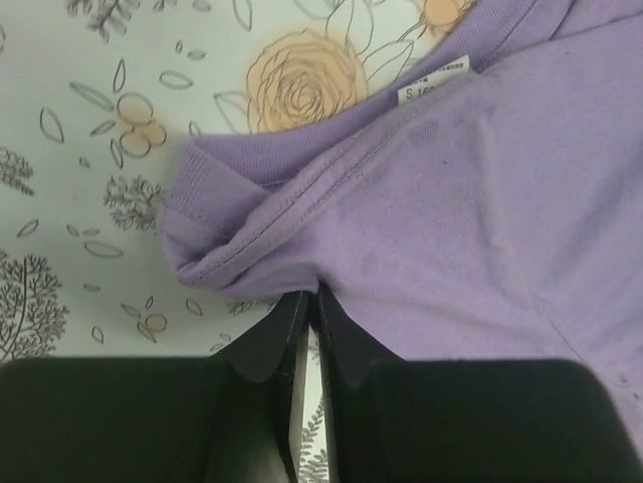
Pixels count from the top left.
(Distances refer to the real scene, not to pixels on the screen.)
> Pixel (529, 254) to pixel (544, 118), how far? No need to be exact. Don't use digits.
fifty-seven millimetres
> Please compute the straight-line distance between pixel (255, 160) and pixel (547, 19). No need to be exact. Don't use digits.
one hundred fourteen millimetres
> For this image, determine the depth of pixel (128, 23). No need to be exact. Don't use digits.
one hundred five millimetres
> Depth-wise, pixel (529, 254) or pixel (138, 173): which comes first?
pixel (138, 173)
